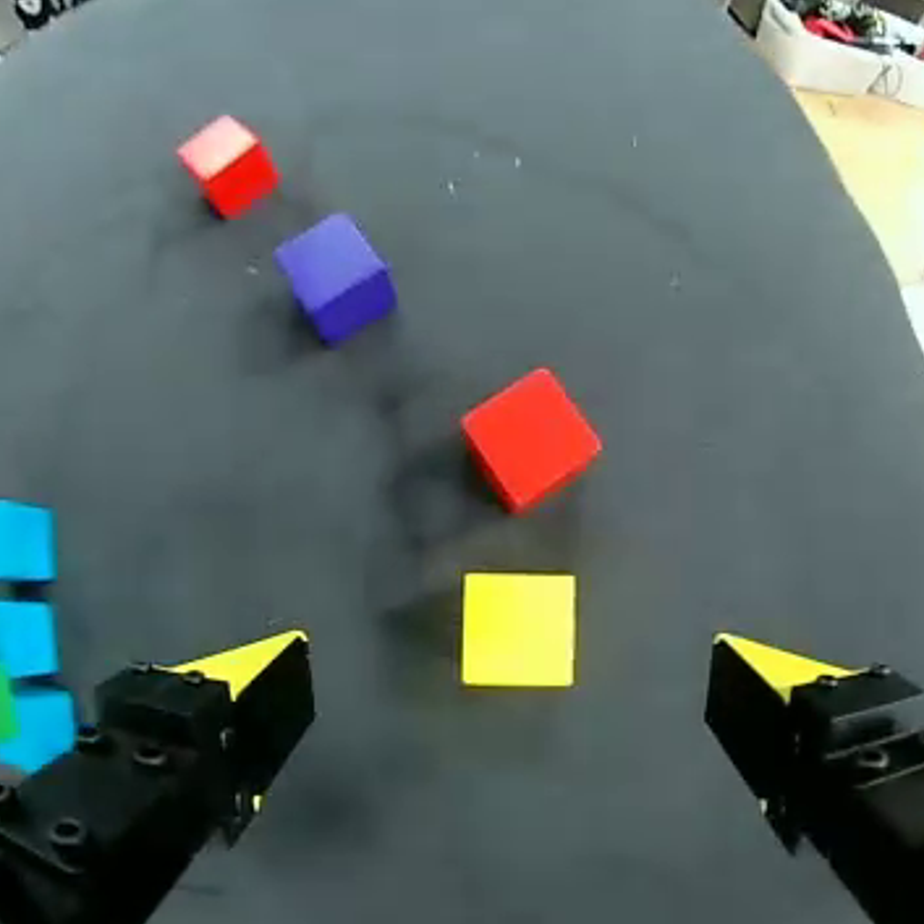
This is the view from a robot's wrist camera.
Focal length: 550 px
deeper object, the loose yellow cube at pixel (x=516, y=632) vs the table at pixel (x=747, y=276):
The table.
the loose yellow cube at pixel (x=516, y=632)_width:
0.031 m.
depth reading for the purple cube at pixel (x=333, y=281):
0.166 m.
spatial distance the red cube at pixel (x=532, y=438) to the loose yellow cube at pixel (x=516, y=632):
0.053 m.
